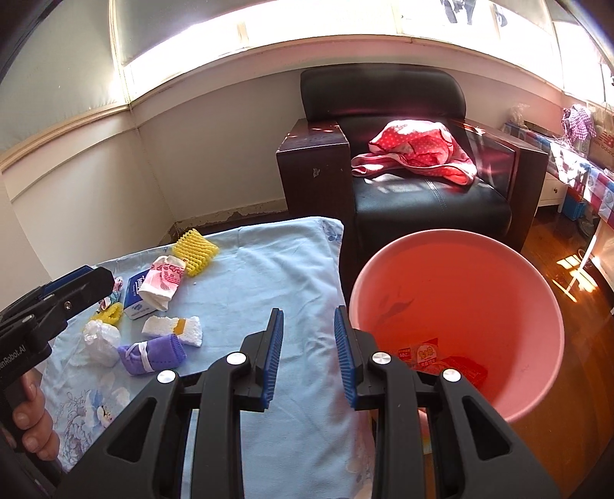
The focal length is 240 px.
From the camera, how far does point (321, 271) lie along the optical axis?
28.0 cm

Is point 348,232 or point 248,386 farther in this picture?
point 348,232

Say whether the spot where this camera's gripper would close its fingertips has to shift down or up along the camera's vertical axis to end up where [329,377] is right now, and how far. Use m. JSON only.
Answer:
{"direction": "down", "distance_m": 0.066}

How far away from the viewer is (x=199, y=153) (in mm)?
1172

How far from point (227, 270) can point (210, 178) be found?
117.1 cm

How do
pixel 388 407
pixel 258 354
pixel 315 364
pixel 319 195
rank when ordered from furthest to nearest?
pixel 319 195
pixel 315 364
pixel 258 354
pixel 388 407

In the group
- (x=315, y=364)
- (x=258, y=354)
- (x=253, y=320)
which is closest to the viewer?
(x=258, y=354)

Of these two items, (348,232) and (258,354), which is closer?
(258,354)

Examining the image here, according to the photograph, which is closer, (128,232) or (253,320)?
(253,320)

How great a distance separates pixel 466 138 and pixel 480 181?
8.65 inches

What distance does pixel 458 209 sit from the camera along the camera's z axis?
0.592m

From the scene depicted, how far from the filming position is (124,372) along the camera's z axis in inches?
7.92

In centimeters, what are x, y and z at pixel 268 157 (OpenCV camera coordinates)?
(-22.0, -52.9, 123.1)

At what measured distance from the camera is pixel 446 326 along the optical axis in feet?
1.005

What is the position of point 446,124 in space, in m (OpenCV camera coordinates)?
(0.628, -0.584, 0.821)

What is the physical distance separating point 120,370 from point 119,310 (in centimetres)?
10.9

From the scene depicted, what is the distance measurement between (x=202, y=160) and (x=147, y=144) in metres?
0.405

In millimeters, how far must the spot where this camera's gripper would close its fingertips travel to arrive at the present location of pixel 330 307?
112

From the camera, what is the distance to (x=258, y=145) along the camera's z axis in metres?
1.174

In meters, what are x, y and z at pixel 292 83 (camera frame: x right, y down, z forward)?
(-0.074, -0.843, 0.957)

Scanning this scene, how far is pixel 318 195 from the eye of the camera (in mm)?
595

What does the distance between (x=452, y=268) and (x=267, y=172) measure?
47.78 inches

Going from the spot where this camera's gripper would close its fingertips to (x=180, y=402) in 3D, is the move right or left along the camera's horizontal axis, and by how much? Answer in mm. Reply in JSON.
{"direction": "left", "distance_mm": 43}

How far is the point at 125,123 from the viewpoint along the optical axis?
0.877 metres

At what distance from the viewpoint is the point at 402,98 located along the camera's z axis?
0.830m

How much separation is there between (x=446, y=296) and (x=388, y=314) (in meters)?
0.087

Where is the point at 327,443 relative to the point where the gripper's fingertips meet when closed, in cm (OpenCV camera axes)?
(1.3, 10.0, 0.0)
